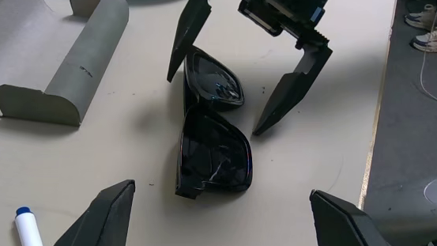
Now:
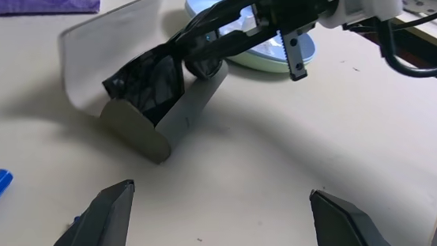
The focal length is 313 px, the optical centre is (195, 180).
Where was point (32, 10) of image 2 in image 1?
out of view
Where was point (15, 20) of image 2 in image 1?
out of view
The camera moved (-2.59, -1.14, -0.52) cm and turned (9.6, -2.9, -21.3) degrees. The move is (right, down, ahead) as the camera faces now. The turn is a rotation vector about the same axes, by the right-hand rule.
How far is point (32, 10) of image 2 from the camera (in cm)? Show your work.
Same point in image 1: out of view, so can't triangulate
Depth by eye ≈ 32.3 cm
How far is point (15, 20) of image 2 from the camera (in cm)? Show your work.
Same point in image 1: out of view, so can't triangulate
Depth by eye ≈ 31.4 cm
